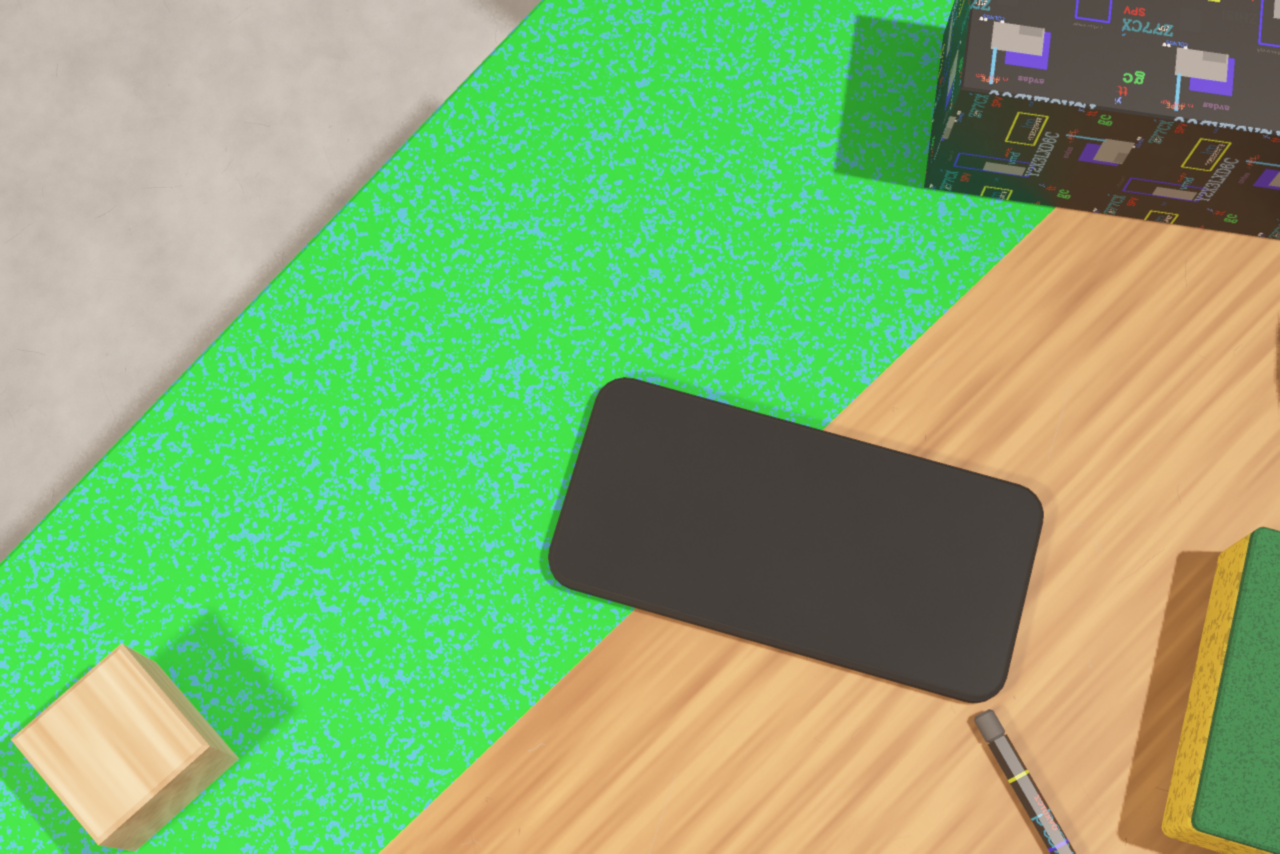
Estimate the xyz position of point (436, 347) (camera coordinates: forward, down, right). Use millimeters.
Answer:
(606, -27, -70)

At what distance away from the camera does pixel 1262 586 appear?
54.2cm

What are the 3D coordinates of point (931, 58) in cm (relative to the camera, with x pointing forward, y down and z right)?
(63.5, -13.2, 10.5)

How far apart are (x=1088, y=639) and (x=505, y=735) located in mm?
192

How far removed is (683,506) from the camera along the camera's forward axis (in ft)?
1.905

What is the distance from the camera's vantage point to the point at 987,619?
57.0cm

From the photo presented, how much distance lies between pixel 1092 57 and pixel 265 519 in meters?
0.305

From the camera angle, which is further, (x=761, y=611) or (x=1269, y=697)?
(x=761, y=611)

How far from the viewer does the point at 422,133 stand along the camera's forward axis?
62.8cm

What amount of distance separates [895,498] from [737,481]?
5.2 centimetres

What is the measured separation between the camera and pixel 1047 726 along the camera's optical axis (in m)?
0.569

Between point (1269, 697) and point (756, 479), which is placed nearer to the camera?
point (1269, 697)

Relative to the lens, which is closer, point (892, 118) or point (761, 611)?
point (761, 611)

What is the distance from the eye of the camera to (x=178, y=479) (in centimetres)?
59.3

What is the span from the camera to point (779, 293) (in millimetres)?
611

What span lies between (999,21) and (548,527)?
0.217 meters

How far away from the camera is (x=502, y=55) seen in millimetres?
636
